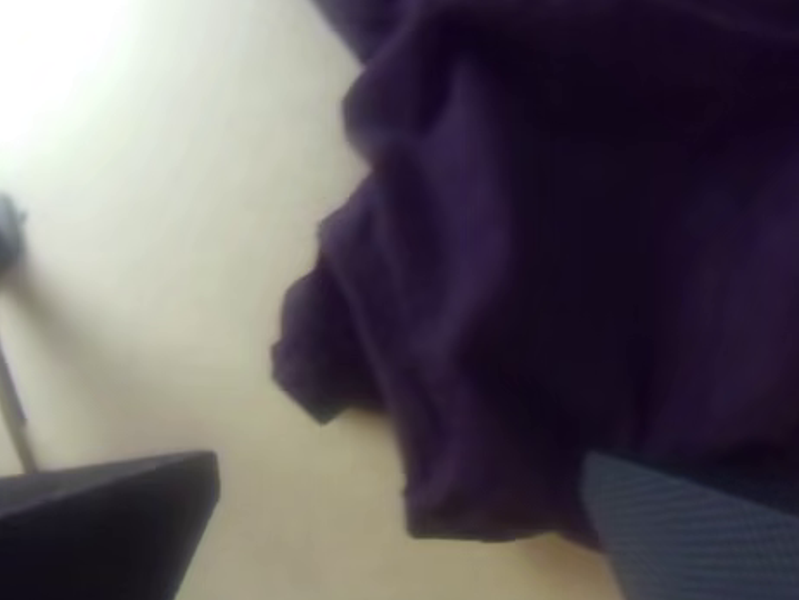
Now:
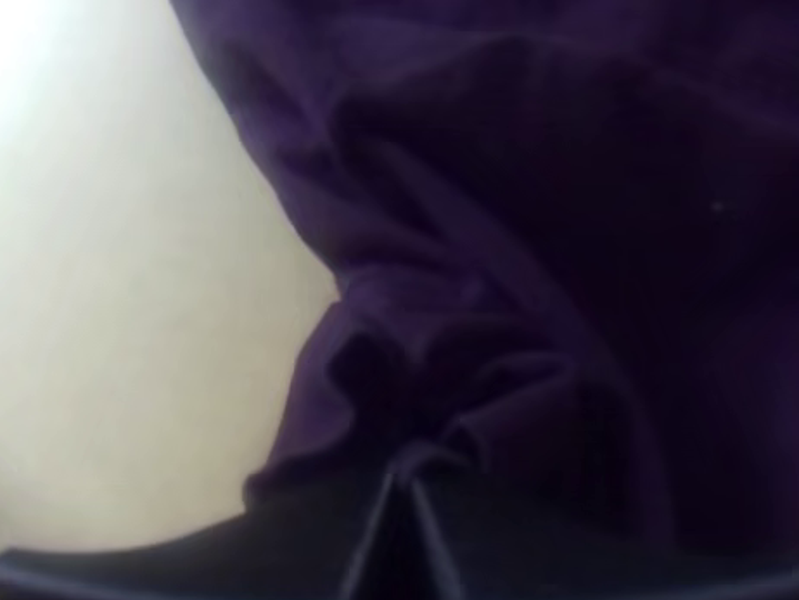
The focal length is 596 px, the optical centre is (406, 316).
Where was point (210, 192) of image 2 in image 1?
[331, 105]
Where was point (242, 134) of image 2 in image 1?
[362, 55]
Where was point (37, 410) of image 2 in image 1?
[186, 288]
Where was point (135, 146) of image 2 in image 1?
[266, 77]
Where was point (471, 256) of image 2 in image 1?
[533, 116]
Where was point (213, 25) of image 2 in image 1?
out of view
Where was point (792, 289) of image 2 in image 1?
[759, 139]
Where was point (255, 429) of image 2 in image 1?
hidden
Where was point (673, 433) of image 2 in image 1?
[687, 239]
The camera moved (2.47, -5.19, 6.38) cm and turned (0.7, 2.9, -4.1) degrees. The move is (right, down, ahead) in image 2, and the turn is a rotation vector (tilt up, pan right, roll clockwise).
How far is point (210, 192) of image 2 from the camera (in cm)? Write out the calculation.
Match in image 1: (331, 105)
Lens distortion: too large to triangulate
Estimated depth ≈ 18.2 cm
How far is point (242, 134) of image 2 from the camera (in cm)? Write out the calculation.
Match in image 1: (362, 55)
Lens distortion: too large to triangulate
Estimated depth ≈ 15.9 cm
